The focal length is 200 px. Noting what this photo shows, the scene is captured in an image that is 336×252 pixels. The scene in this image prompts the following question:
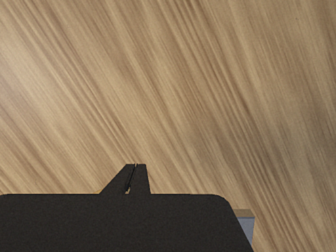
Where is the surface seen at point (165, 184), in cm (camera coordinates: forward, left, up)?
(18.8, 0.3, -5.5)

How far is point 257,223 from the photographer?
20.1cm

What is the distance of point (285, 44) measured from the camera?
0.517 ft

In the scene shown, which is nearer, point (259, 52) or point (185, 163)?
point (259, 52)

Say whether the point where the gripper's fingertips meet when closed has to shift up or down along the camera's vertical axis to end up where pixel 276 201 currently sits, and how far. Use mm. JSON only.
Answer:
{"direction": "down", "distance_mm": 45}

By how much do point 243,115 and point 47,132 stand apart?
6.64 inches

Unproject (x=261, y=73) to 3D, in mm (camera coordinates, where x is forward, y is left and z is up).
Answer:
(163, -76, 43)

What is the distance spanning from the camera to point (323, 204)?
197 millimetres

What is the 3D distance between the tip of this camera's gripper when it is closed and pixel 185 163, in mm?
55

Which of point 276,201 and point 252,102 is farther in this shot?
point 276,201

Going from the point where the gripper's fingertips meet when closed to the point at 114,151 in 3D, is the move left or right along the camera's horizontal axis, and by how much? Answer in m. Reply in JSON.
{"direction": "left", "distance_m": 0.025}

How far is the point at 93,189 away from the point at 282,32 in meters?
0.208

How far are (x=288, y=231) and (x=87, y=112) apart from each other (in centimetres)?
22.7

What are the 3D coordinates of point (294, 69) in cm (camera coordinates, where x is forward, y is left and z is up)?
(16.3, -10.2, 4.6)

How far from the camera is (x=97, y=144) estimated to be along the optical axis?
0.177 metres

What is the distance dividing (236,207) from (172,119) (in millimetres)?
108

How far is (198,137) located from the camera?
17.6cm

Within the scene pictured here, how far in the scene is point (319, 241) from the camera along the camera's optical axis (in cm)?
20.8

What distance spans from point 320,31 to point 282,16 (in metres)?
0.033

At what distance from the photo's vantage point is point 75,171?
183mm

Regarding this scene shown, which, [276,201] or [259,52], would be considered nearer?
[259,52]

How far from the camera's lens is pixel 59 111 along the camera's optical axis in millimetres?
169

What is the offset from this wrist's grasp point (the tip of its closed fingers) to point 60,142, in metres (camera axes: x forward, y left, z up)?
(0.033, 0.071, 0.015)

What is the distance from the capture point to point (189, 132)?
0.574ft

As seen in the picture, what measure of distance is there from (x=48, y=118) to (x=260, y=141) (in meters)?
0.184
